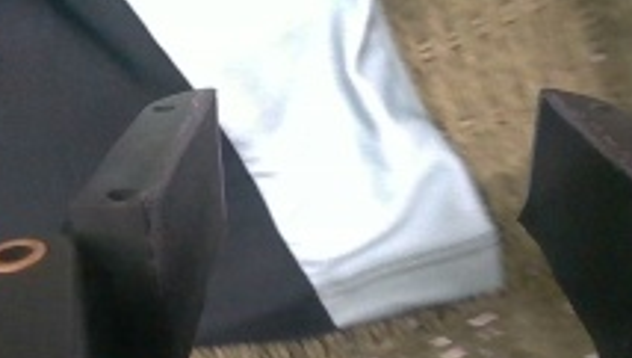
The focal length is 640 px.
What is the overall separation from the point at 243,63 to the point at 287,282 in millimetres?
73

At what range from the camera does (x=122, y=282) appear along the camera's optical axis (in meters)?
0.08

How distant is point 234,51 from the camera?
19.9cm

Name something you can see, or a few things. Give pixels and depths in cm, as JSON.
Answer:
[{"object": "light blue cloth", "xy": [311, 48], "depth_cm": 19.9}]

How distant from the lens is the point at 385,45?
198mm

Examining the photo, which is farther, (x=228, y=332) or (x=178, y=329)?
(x=228, y=332)

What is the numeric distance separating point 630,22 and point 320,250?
0.12 m

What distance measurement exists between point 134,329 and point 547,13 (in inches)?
6.39

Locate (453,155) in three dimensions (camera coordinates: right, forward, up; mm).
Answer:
(44, 204, 8)

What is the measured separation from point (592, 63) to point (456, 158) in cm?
5.1

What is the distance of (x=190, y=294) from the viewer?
9.3cm

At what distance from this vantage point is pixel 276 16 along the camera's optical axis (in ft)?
0.65

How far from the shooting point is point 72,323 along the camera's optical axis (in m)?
0.07

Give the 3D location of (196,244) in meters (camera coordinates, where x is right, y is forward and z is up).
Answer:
(-0.018, 0.097, -0.010)

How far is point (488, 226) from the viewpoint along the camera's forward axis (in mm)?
208

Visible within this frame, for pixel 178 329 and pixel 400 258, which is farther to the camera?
pixel 400 258

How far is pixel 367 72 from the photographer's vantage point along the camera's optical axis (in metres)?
0.20
